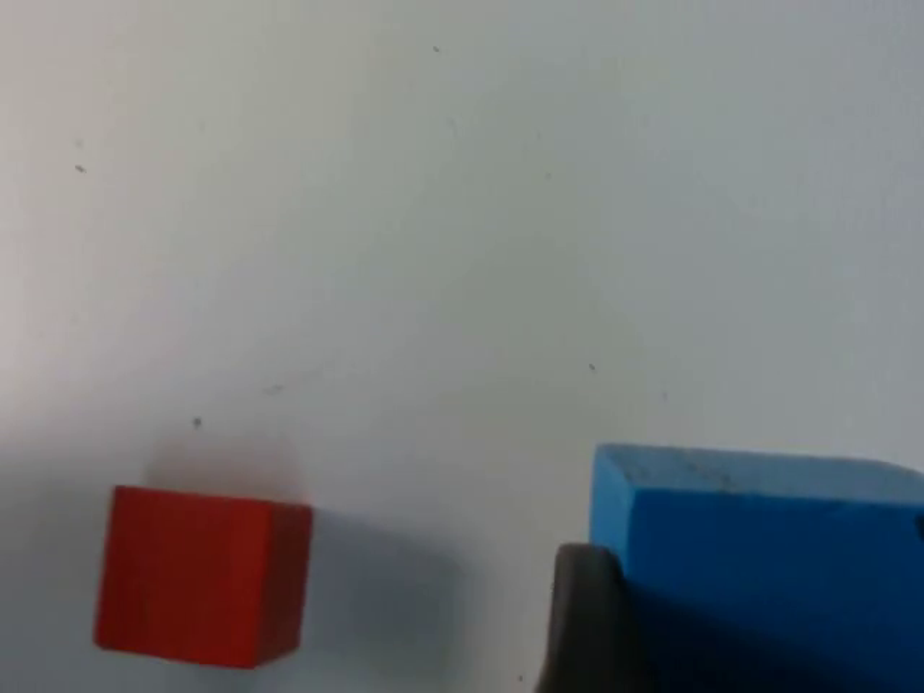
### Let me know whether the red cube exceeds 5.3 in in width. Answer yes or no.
no

